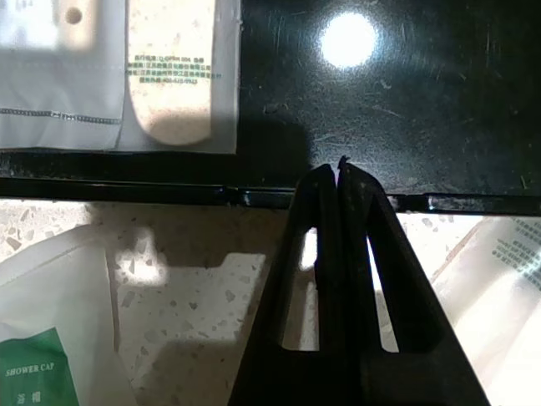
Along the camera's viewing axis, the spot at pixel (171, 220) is 17.6 cm out.
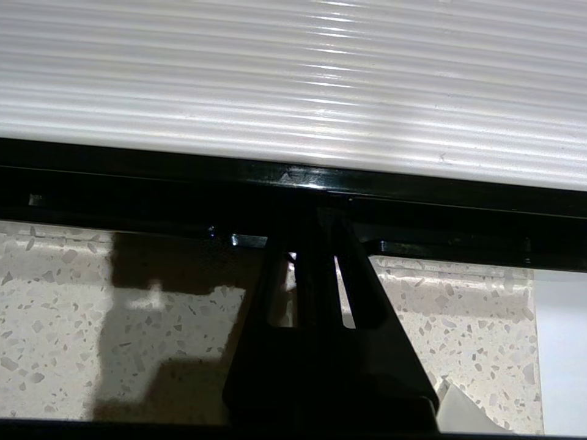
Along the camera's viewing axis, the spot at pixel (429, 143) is 10.3 cm out.
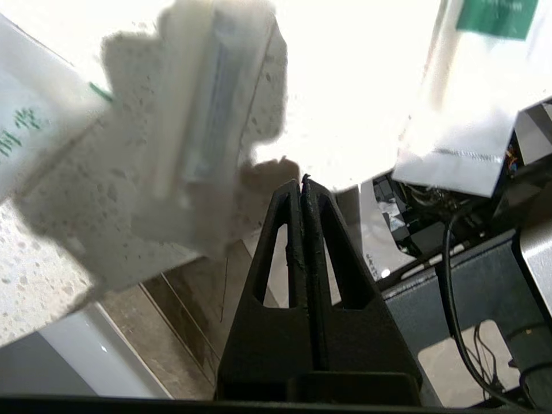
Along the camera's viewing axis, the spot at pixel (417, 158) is 15.6 cm out.
